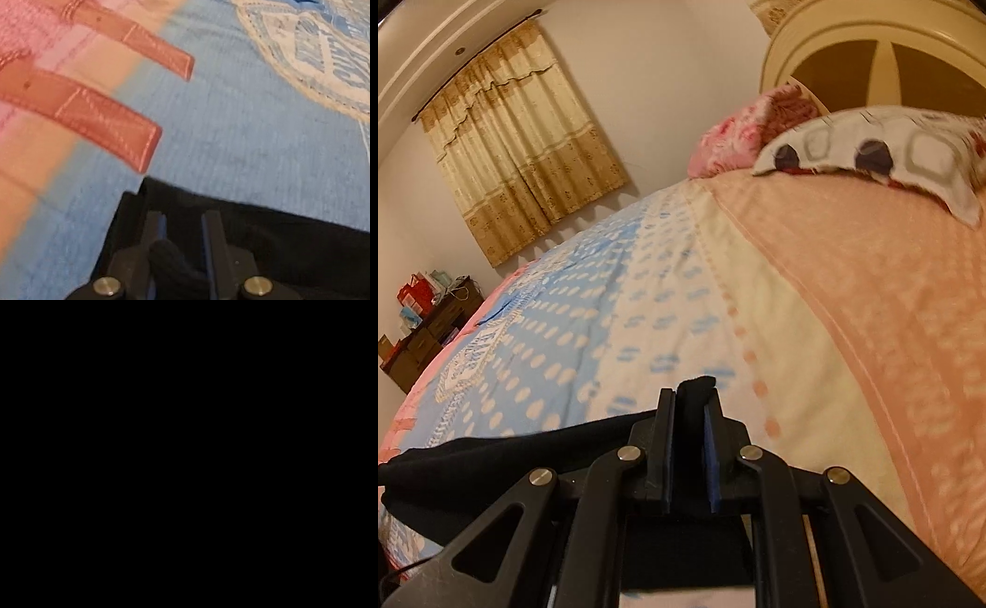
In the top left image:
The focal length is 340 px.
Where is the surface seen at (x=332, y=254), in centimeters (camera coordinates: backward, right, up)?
(-19.0, 9.3, -6.7)

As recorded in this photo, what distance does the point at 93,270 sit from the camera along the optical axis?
0.534 feet

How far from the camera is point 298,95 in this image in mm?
355

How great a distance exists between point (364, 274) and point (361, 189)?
0.375 ft

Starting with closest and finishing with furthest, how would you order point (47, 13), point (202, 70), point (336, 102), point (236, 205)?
point (236, 205) < point (47, 13) < point (202, 70) < point (336, 102)

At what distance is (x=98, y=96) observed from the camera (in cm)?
24.1

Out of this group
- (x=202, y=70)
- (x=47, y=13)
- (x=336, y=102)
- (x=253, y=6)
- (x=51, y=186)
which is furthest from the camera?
(x=253, y=6)

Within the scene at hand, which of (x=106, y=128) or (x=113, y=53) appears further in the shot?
(x=113, y=53)

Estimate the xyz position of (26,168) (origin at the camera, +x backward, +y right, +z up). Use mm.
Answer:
(-184, -95, -12)

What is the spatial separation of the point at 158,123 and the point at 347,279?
6.77 inches

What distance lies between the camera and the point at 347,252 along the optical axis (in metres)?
0.193

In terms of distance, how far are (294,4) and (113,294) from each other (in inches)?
25.95

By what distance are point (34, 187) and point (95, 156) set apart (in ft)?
0.148

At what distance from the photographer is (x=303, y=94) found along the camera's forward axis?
1.183 feet

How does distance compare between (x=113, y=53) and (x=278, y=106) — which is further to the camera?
(x=278, y=106)

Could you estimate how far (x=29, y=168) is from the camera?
18.5 cm

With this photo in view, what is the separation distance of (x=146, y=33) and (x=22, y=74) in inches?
5.58

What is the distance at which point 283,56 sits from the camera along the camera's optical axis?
407mm

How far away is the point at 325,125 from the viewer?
0.331m

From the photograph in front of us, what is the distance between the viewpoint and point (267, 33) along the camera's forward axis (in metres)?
0.434

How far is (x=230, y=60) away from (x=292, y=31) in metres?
0.189

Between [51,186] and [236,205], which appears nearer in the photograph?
[51,186]

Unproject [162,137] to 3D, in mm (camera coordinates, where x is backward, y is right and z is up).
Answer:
(-240, -17, 9)
